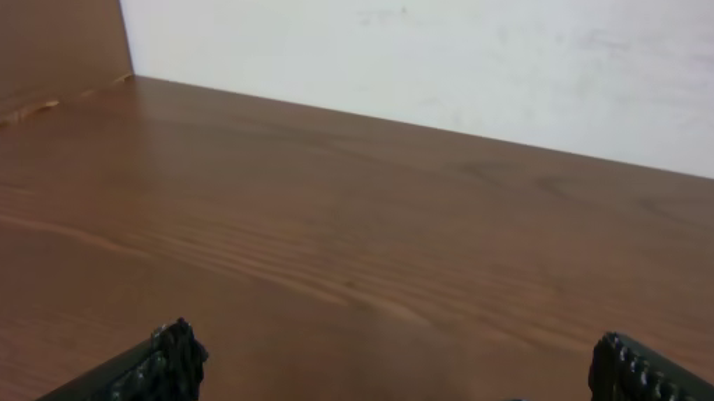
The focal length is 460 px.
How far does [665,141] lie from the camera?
53.3cm

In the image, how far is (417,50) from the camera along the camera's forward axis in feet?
1.87

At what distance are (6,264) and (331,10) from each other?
42.8cm

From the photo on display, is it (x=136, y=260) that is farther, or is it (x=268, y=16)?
(x=268, y=16)

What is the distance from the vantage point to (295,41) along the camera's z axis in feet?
2.00

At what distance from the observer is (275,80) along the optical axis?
0.65m

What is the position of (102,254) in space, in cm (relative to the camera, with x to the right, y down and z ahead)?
(-19.5, 4.2, 36.6)

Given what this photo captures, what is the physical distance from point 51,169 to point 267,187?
0.694 ft

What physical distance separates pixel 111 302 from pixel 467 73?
453mm

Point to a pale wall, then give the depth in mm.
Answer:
(506, 31), 526 mm

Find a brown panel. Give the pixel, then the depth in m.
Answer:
(30, 17), 0.553 m

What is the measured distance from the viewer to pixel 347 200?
0.45 meters

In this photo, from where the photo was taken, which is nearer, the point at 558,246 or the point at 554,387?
the point at 554,387

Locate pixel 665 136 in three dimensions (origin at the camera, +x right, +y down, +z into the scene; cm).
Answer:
(38.4, -8.0, 53.0)

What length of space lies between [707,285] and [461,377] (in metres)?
0.25

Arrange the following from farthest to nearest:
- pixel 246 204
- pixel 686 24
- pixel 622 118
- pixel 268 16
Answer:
pixel 268 16, pixel 622 118, pixel 686 24, pixel 246 204

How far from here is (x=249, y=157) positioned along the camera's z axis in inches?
20.13

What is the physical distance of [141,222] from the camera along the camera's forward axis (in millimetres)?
402

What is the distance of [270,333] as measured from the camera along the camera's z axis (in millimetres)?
306
